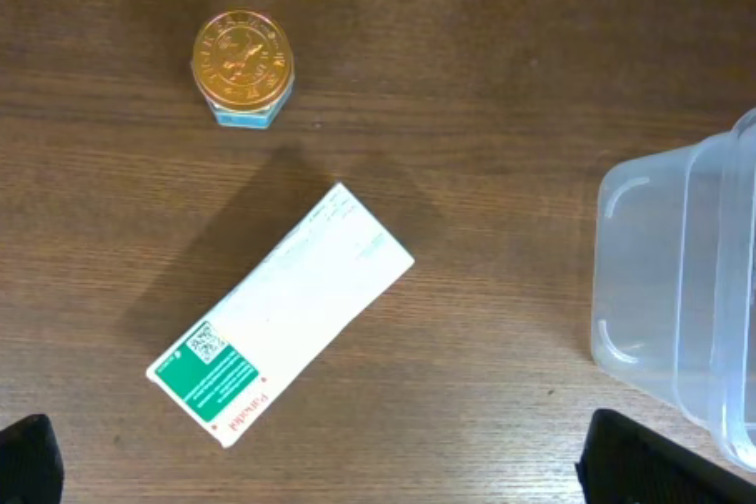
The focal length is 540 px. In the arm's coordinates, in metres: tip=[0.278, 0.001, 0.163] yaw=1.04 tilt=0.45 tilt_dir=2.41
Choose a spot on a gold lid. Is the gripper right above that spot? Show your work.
Gold lid: pixel (242, 60)
Spot straight below the gripper: (292, 321)
Gap right in the image ≈ -0.022 m
Gap up in the image ≈ 0.107 m
Image right, in the arm's axes = (cos(yaw), sin(yaw)) = (cos(1.04), sin(1.04)) = (0.506, 0.862)
Image up, in the arm's axes = (-sin(yaw), cos(yaw)) = (-0.862, 0.506)
Move = gap right × image right + gap up × image up = -0.022 × (0.506, 0.862) + 0.107 × (-0.862, 0.506) = (-0.103, 0.035) m
Goal = tip + move = (0.278, 0.001) + (-0.103, 0.035) = (0.175, 0.036) m
Distance to move = √((-0.103)² + 0.035²) = 0.109 m
Lined up (within 0.02 m)? 0.109 ≥ 0.02, so no
